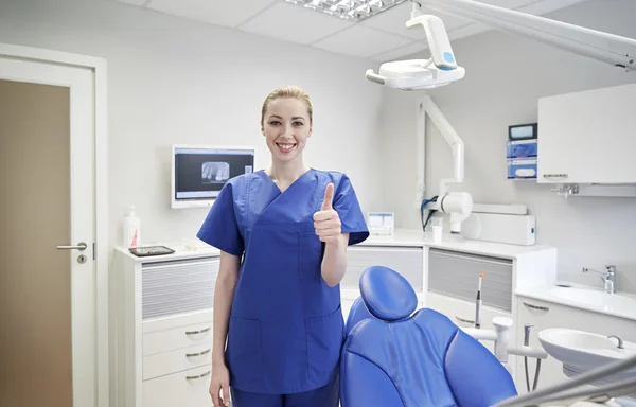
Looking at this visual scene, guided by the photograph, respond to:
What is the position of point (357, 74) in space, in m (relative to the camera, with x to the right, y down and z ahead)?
(0.32, -1.03, 3.65)

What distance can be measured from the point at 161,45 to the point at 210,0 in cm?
42

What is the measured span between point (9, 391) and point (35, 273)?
595 millimetres

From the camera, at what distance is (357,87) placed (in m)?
3.66

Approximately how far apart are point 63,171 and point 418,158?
7.75 ft

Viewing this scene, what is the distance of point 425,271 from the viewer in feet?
9.42

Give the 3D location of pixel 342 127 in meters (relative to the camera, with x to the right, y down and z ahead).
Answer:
(0.20, -0.59, 3.57)

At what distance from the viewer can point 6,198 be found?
7.45 feet

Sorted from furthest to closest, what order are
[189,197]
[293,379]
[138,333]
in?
1. [189,197]
2. [138,333]
3. [293,379]

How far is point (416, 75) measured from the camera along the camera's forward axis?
130 centimetres

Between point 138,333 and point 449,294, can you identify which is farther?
point 449,294

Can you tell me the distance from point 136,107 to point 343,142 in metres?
1.58

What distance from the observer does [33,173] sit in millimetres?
2334

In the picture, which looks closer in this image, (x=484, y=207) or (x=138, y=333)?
(x=138, y=333)

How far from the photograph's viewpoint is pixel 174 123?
2.75 meters

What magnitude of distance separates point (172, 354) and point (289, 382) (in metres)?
1.32

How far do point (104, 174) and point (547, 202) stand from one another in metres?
2.55

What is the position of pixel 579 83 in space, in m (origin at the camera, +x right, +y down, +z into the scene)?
(1.46, -0.67, 2.54)

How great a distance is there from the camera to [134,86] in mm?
2600

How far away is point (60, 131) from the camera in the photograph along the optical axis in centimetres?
240

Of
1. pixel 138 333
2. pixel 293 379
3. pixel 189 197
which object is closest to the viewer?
pixel 293 379

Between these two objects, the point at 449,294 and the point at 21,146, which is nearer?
the point at 21,146

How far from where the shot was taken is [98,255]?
2.50 metres
